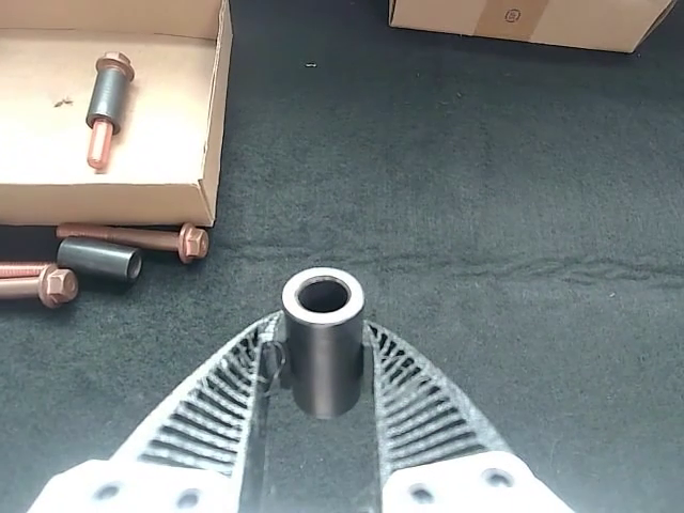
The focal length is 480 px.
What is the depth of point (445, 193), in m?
0.292
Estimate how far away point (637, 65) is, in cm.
36.2
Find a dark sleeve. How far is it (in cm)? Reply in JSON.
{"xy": [322, 342], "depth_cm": 11.1}
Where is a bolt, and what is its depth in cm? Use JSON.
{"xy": [134, 236], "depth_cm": 25.2}
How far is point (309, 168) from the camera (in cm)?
29.3
